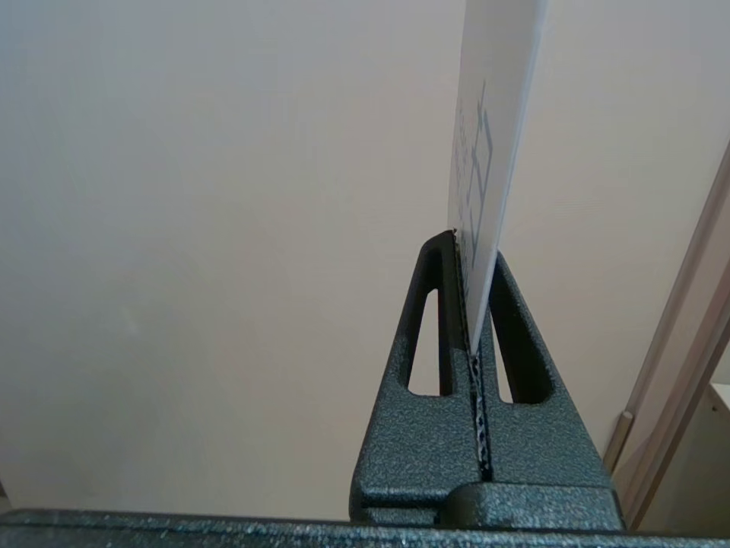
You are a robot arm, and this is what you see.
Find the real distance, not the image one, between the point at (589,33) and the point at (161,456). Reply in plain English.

Roughly 76.5 centimetres in a straight line.

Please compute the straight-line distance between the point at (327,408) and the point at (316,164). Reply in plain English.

That's roughly 32.9 centimetres.

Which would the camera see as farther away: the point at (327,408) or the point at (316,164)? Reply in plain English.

Probably the point at (327,408).

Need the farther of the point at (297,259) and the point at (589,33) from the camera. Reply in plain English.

My answer is the point at (297,259).

